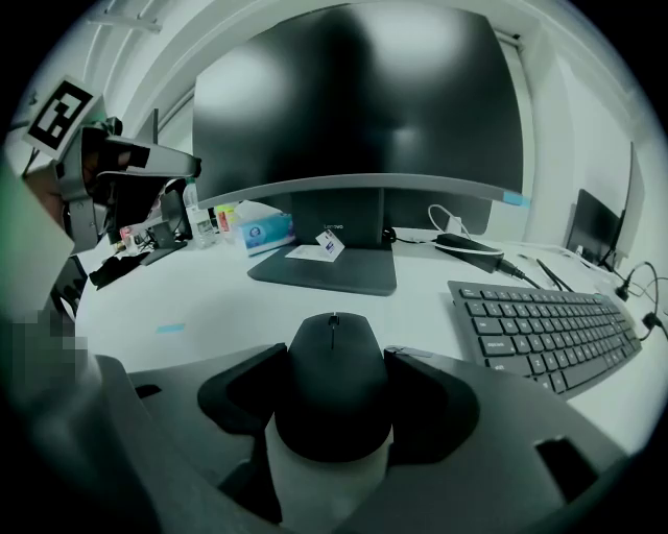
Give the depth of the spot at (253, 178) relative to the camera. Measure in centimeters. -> 19.7 cm
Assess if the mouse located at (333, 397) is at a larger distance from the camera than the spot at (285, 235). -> no
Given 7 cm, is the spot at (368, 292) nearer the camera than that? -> no
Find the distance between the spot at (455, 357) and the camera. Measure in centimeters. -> 9.6 cm
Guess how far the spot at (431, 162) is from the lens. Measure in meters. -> 0.138 m
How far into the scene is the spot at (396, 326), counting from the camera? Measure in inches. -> 5.2 in
